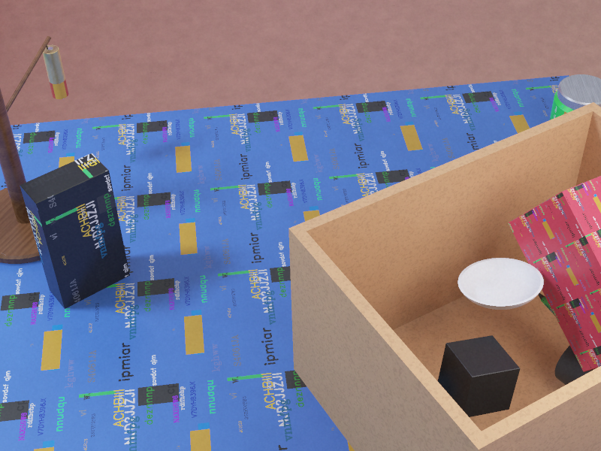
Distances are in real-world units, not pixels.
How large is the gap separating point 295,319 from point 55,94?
46.9cm

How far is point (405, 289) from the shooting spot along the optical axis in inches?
43.43

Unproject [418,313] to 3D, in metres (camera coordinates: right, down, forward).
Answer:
(0.141, 0.105, 1.149)

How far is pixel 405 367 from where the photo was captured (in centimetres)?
83.0

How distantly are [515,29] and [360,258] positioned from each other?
2.02 metres

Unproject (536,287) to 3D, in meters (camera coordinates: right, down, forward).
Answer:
(0.244, 0.064, 1.001)

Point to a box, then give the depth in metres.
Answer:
[77, 229], 1.120 metres

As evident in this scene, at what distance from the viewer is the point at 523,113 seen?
4.763ft

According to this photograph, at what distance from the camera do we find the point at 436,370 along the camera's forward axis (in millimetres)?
1096

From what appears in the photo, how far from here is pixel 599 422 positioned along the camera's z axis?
0.86 metres

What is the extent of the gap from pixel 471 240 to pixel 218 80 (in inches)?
66.78

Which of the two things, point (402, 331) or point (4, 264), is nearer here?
point (402, 331)

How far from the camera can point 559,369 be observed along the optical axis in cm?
104.2

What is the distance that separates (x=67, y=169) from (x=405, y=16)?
1998 mm

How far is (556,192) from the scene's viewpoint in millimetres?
1148

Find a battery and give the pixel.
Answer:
[55,72]

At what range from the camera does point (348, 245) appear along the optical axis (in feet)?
3.28

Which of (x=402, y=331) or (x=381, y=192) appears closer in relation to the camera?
(x=381, y=192)

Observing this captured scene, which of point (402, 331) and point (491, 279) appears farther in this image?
point (402, 331)
